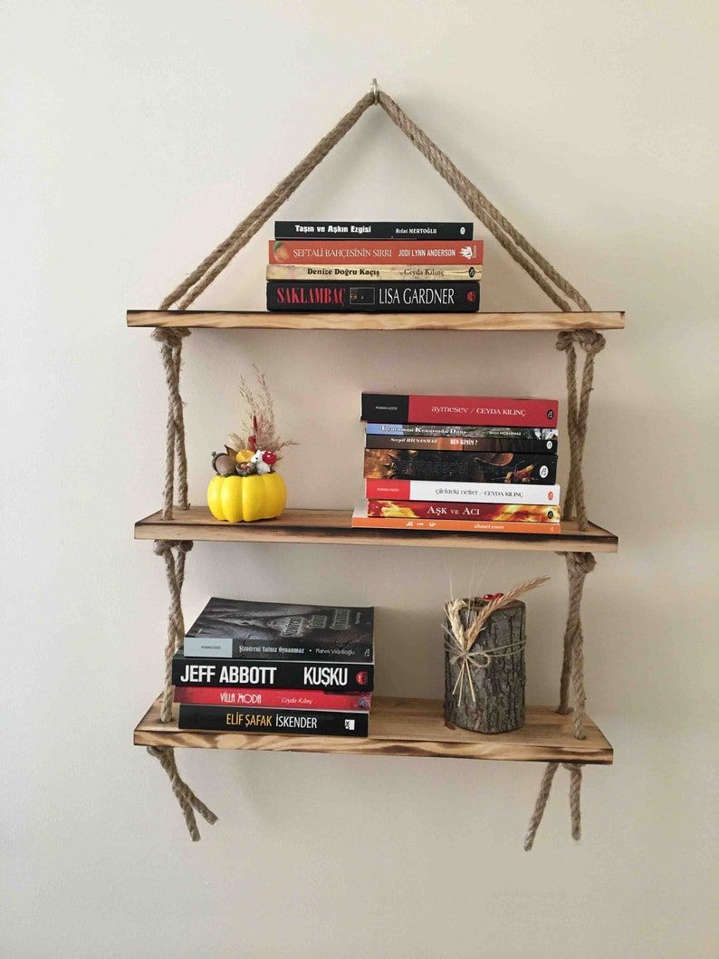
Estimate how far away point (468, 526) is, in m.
1.177
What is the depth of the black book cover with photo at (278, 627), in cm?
123.1
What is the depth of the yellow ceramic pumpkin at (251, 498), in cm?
120.9
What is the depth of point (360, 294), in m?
1.162
